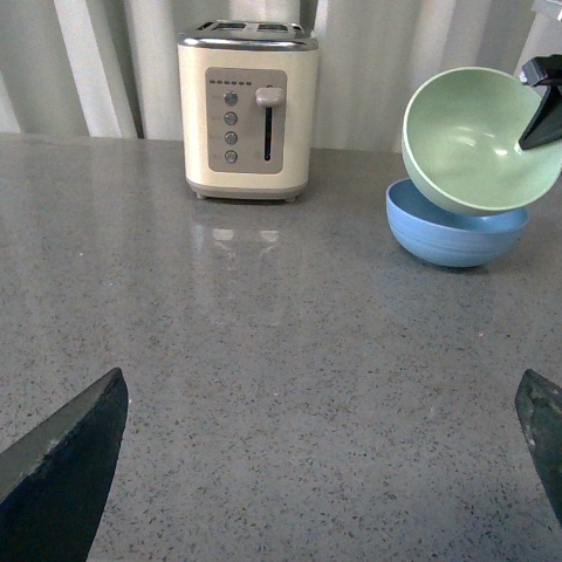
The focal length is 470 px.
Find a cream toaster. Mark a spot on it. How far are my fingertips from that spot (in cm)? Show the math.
Where the fingertips would meet: pixel (314, 386), depth: about 10.2 cm
Cream toaster: pixel (246, 112), depth: about 49.6 cm
Forward = object depth - fingertip depth = 49.6 - 10.2 = 39.4 cm
Right of the fingertips: about -3.8 cm
Down from the fingertips: about -20.7 cm
Distance = sqrt(forward^2 + right^2 + down^2) = sqrt(39.4^2 + (-3.8)^2 + (-20.7)^2) = 44.7 cm
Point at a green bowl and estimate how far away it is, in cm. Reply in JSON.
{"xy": [479, 141], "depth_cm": 46.5}
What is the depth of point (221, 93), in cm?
48.7
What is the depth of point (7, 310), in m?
0.37
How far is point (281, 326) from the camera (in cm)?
37.0
